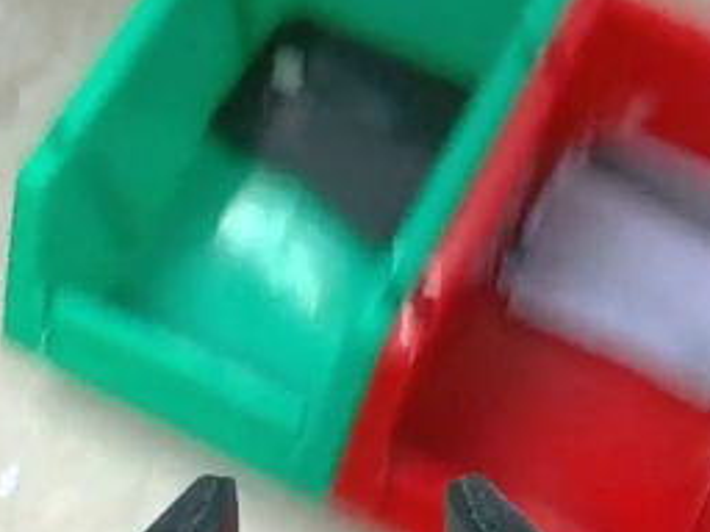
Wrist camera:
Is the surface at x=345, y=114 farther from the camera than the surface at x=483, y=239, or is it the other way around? The surface at x=345, y=114.
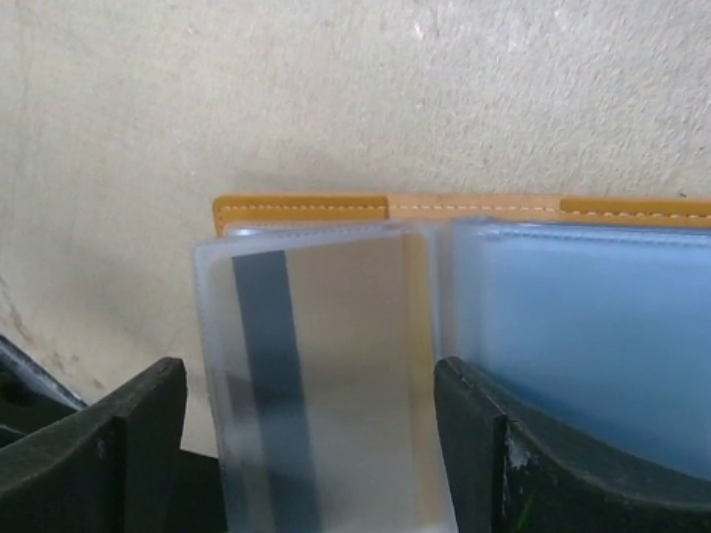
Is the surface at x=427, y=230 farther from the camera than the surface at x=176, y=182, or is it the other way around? The surface at x=176, y=182.
